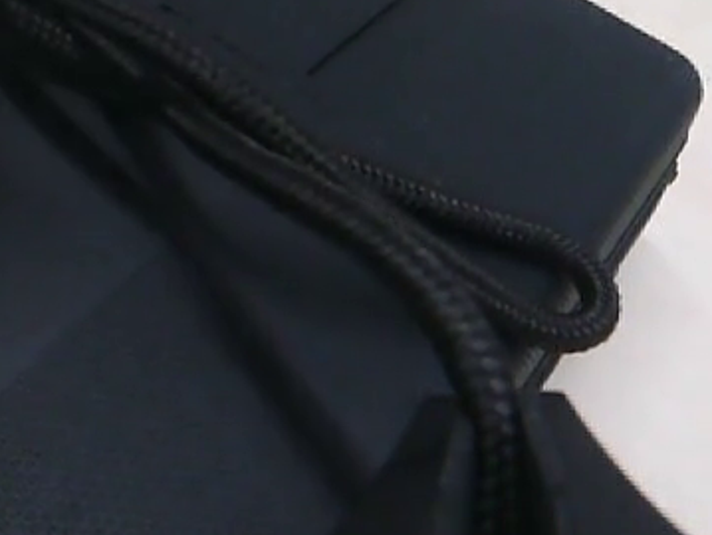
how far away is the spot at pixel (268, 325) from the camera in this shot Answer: 16.9cm
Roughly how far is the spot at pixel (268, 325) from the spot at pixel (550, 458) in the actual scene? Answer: 8.1cm
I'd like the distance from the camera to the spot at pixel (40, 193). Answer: 17.9cm
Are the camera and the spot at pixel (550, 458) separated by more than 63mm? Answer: yes
